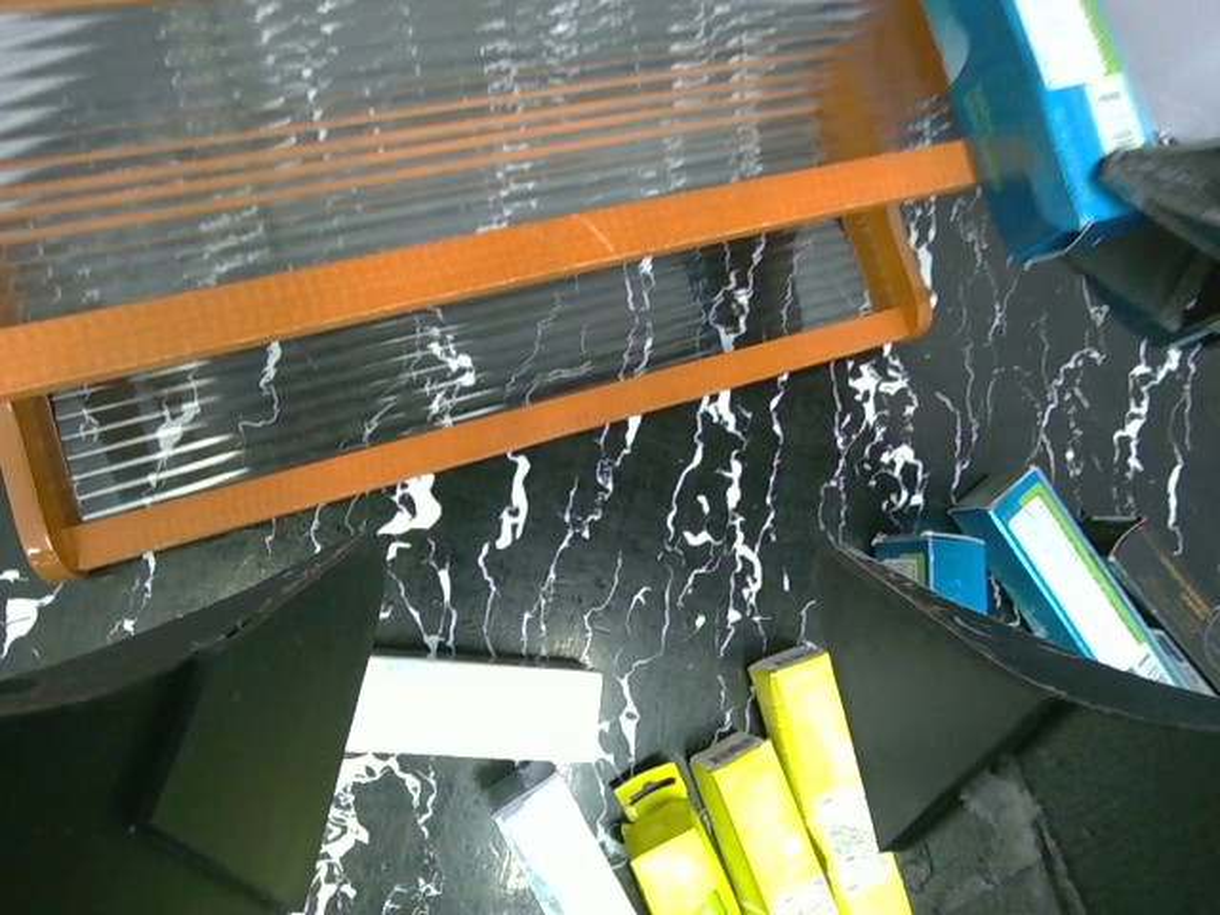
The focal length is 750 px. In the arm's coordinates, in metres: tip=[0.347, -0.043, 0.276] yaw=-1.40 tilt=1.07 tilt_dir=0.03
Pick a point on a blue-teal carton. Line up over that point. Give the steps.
Blue-teal carton: pixel (946, 563)
Where the gripper would land: (481, 584)
Gap right in the picture: about 0.253 m
Gap up in the picture: about 0.015 m
Picture right, in the arm's axes = (cos(yaw), sin(yaw)) = (cos(-1.40), sin(-1.40)) = (0.170, -0.985)
Picture up, in the arm's axes = (-sin(yaw), cos(yaw)) = (0.985, 0.170)
Move = gap right * picture right + gap up * picture up = 0.253 * (0.170, -0.985) + 0.015 * (0.985, 0.170) = (0.058, -0.247) m
Target = tip + move = (0.347, -0.043) + (0.058, -0.247) = (0.405, -0.290) m
Length of the move = sqrt(0.058^2 + (-0.247)^2) = 0.254 m
Lined up before the move (within 0.02 m)? 0.254 >= 0.02, so no
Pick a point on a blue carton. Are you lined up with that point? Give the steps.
Blue carton: pixel (1043, 96)
Where the gripper would land: (481, 584)
Gap right in the picture: about 0.190 m
Gap up in the picture: about 0.188 m
Picture right, in the arm's axes = (cos(yaw), sin(yaw)) = (cos(-1.40), sin(-1.40)) = (0.170, -0.985)
Picture up, in the arm's axes = (-sin(yaw), cos(yaw)) = (0.985, 0.170)
Move = gap right * picture right + gap up * picture up = 0.190 * (0.170, -0.985) + 0.188 * (0.985, 0.170) = (0.217, -0.155) m
Target = tip + move = (0.347, -0.043) + (0.217, -0.155) = (0.564, -0.198) m
Length of the move = sqrt(0.217^2 + (-0.155)^2) = 0.267 m
Lined up (within 0.02 m)? 0.267 >= 0.02, so no
